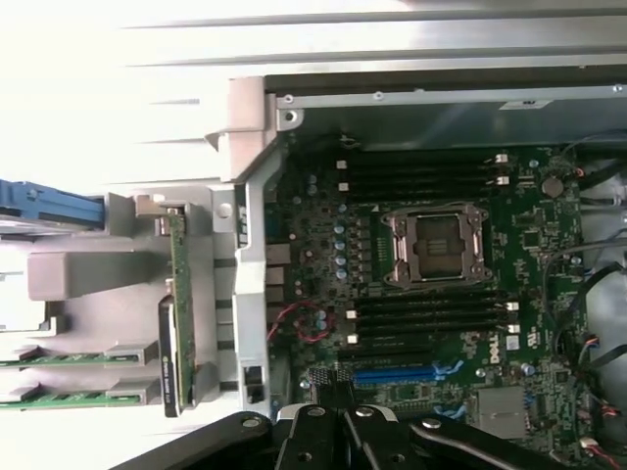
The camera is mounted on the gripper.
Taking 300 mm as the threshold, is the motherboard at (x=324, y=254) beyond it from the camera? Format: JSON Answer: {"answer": true}
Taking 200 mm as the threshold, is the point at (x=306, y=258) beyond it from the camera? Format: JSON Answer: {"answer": true}
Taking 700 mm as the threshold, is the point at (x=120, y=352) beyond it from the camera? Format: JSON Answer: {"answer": false}
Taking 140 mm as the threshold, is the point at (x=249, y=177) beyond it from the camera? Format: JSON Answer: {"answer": true}
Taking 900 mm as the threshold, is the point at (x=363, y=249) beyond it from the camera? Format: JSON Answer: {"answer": false}
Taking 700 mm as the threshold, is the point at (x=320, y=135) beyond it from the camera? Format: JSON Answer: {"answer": false}
